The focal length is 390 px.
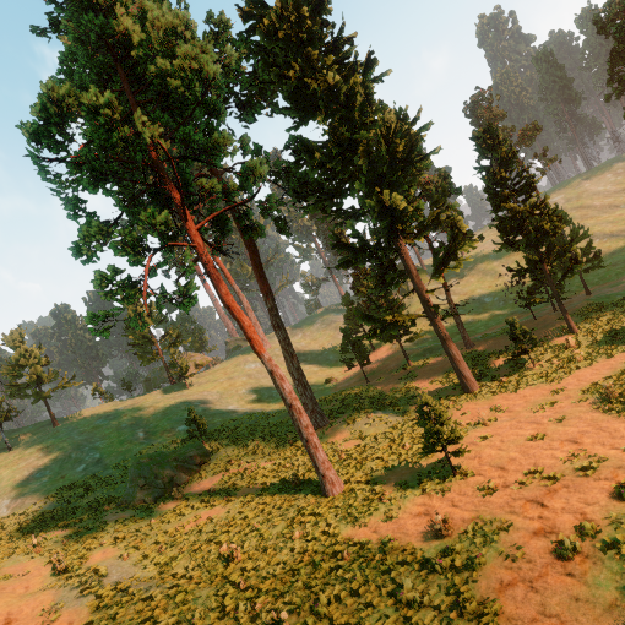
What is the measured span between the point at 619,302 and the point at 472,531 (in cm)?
2801

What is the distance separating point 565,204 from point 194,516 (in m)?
75.4

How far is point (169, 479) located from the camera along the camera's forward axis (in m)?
25.5

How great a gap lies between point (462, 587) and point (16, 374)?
5804cm

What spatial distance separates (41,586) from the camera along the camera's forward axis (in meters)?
15.4

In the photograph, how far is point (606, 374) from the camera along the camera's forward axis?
2001 centimetres

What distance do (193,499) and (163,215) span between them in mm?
15574

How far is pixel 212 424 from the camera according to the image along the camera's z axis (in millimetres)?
37854

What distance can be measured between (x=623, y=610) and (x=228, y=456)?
2493 centimetres

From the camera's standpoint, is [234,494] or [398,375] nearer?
[234,494]

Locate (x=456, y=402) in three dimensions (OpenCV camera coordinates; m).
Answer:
(9.40, 5.92, 24.74)

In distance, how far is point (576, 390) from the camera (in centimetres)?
1959

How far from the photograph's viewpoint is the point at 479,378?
88.7 ft

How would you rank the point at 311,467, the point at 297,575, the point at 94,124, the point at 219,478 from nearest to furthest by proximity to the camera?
the point at 297,575
the point at 94,124
the point at 311,467
the point at 219,478

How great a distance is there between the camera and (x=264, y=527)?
1639 cm

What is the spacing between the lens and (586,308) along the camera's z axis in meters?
31.4

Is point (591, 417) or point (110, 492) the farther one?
point (110, 492)

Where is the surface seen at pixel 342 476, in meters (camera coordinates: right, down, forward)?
(1.52, 8.23, 18.95)

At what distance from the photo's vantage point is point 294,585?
11336mm

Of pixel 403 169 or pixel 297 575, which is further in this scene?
pixel 403 169

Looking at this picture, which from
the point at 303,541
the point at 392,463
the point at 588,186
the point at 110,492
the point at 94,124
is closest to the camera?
the point at 303,541

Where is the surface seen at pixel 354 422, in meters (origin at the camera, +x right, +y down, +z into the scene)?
(2.90, 7.51, 25.95)

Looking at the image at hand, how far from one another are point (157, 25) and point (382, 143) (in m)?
12.0
